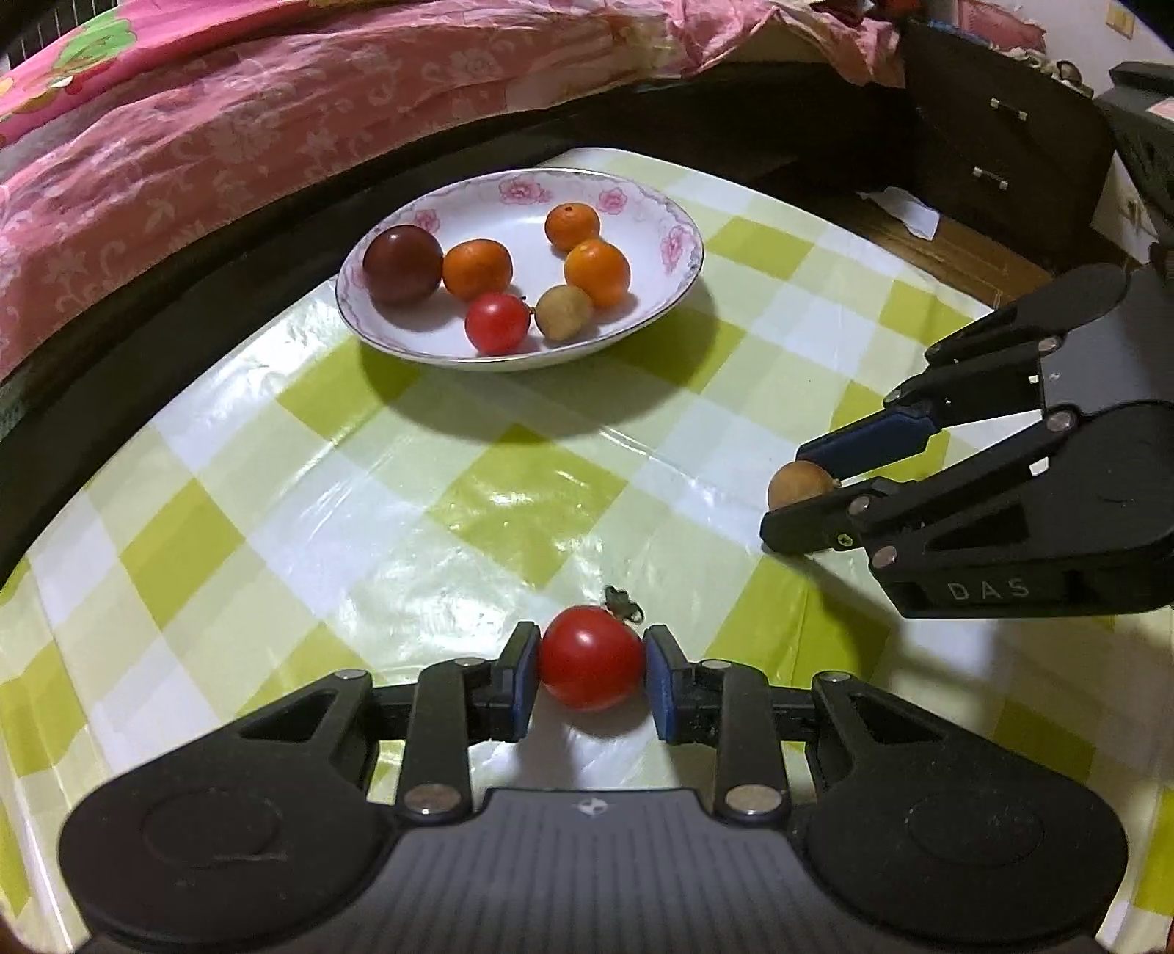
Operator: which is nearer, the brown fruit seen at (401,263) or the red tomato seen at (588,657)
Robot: The red tomato
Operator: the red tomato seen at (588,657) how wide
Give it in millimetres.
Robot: 28 mm
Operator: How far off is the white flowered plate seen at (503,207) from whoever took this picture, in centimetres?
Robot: 30 cm
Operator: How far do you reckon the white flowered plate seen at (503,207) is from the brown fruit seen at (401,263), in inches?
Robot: 4 in
